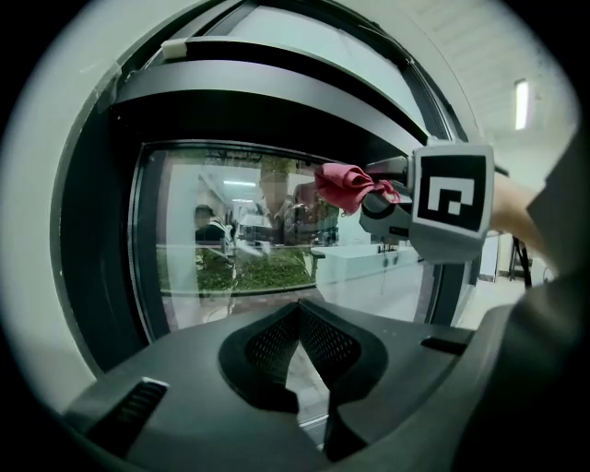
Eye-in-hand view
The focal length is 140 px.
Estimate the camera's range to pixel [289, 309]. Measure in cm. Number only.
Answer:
9.4
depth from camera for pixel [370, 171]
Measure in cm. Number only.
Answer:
17.1
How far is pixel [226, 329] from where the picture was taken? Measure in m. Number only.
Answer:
0.061
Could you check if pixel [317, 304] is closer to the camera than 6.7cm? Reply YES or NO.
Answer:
NO
